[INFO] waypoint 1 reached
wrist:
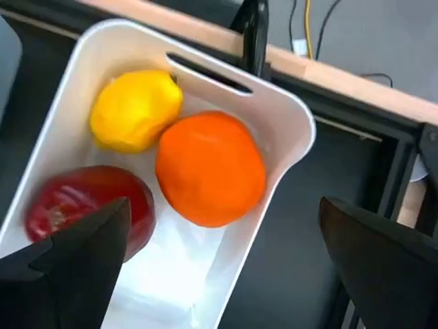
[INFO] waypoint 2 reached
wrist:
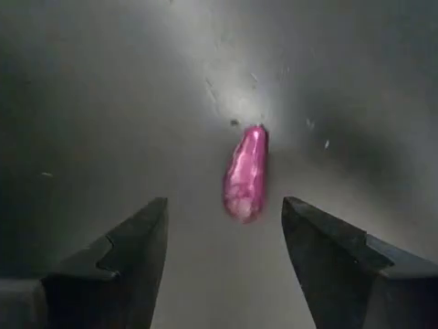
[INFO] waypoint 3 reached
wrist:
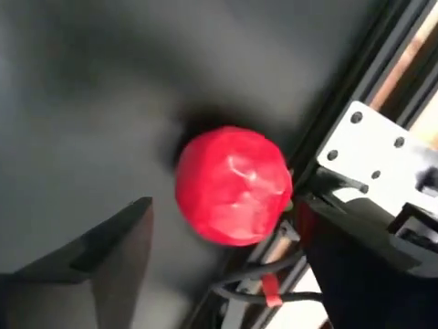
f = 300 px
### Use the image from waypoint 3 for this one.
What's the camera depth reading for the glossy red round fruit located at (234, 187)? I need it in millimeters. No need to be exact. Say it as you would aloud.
One hundred fifty-seven millimetres.

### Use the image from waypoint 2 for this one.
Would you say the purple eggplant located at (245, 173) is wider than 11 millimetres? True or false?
True.

